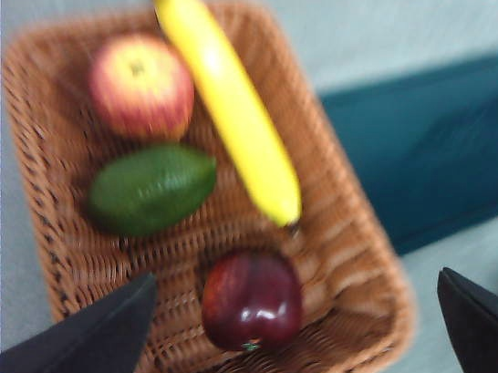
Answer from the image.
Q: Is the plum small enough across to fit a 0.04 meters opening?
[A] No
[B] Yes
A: [A]
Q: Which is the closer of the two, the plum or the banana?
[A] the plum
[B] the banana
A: [A]
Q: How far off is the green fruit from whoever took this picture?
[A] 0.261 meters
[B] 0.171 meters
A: [A]
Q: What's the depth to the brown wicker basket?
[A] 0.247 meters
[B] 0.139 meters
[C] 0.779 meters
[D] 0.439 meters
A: [A]
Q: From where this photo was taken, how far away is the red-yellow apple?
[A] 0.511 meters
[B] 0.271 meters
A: [B]
